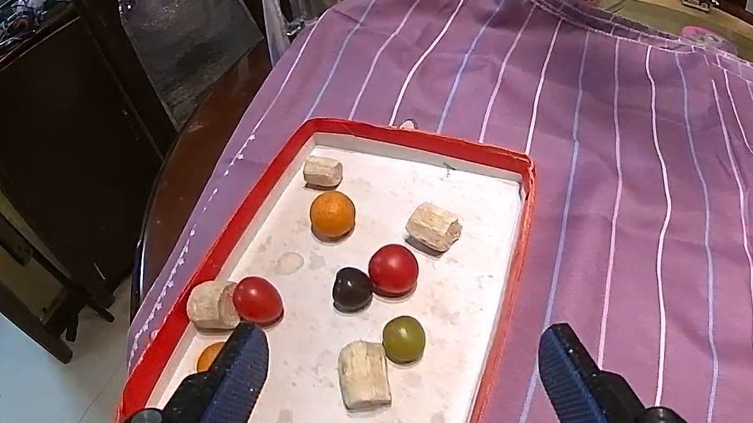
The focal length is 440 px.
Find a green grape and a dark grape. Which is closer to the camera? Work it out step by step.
Green grape: pixel (403, 339), depth ~ 25.1 cm
Dark grape: pixel (352, 289), depth ~ 27.8 cm
Depths: 25.1 < 27.8
Closer to the camera: green grape
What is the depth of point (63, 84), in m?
0.81
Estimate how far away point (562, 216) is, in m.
0.33
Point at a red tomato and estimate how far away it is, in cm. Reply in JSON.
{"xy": [256, 300], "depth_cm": 26.9}
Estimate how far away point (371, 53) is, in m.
0.44
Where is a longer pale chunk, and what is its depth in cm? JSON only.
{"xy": [364, 375], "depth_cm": 23.2}
